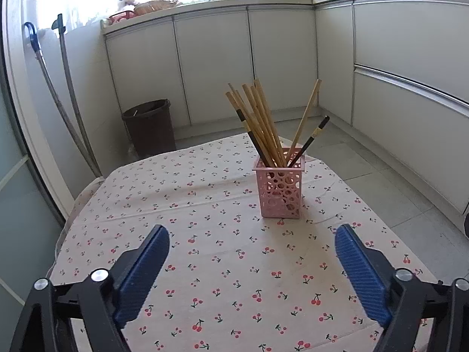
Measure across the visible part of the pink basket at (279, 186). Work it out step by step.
Physical span ≈ 6.7 cm
Edge pixels: (258, 186), (301, 186)
Span in the image = 301 - 258 = 43 px
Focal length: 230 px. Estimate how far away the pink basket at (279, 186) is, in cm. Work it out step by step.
Depth = focal length * physical span / span in the image = 230 * 6.7 / 43 = 35.8 cm
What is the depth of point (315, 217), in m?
0.379
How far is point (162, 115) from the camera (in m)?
1.017
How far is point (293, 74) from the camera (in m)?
1.299
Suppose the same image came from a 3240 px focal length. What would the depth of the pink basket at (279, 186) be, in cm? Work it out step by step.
Depth = focal length * physical span / span in the image = 3240 * 6.7 / 43 = 504.8 cm
